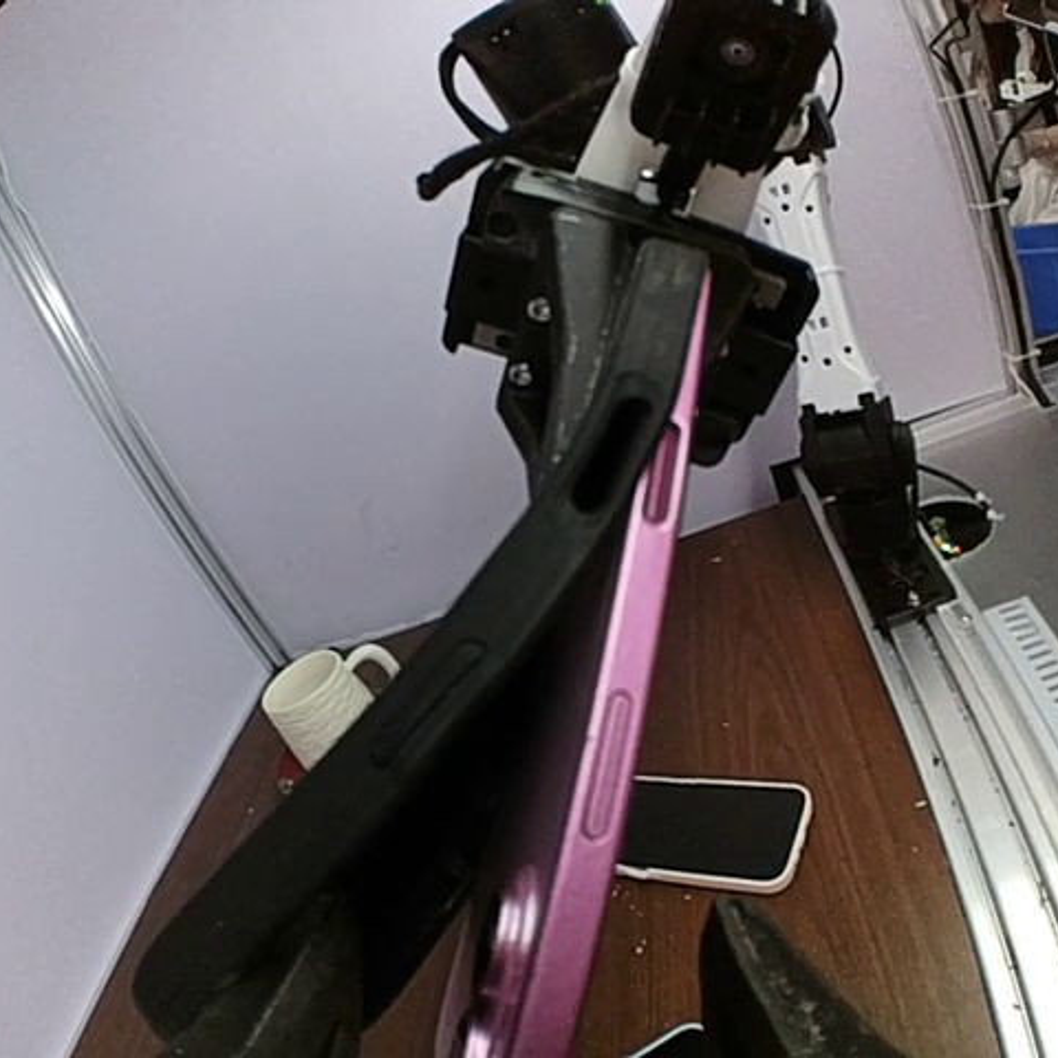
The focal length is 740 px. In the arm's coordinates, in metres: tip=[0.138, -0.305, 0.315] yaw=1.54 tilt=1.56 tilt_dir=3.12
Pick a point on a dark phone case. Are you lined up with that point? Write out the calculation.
Dark phone case: pixel (360, 832)
Spot straight below the gripper: (533, 936)
Error right in the image ≈ -0.006 m
Error up in the image ≈ -0.004 m
Image right, in the arm's axes = (cos(yaw), sin(yaw)) = (cos(1.54), sin(1.54)) = (0.031, 1.000)
Image up, in the arm's axes = (-sin(yaw), cos(yaw)) = (-1.000, 0.031)
Move = error right × image right + error up × image up = -0.006 × (0.031, 1.000) + (-0.004) × (-1.000, 0.031) = (0.004, -0.006) m
Target = tip + move = (0.138, -0.305) + (0.004, -0.006) = (0.142, -0.311) m
Distance to move = √(0.004² + (-0.006)²) = 0.007 m
Lined up (within 0.02 m)? 0.007 < 0.02, so yes
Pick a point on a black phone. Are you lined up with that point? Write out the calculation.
Black phone: pixel (721, 836)
Spot straight below the gripper: (533, 936)
Error right in the image ≈ -0.010 m, ignoring height (the point only appears right of the landing spot because of the viewpoint)
Error up in the image ≈ 0.252 m
Image right, in the arm's axes = (cos(yaw), sin(yaw)) = (cos(1.54), sin(1.54)) = (0.031, 1.000)
Image up, in the arm's axes = (-sin(yaw), cos(yaw)) = (-1.000, 0.031)
Move = error right × image right + error up × image up = -0.010 × (0.031, 1.000) + 0.252 × (-1.000, 0.031) = (-0.252, -0.002) m
Target = tip + move = (0.138, -0.305) + (-0.252, -0.002) = (-0.114, -0.307) m
Distance to move = √((-0.252)² + (-0.002)²) = 0.252 m
Lined up (within 0.02 m)? 0.252 ≥ 0.02, so no
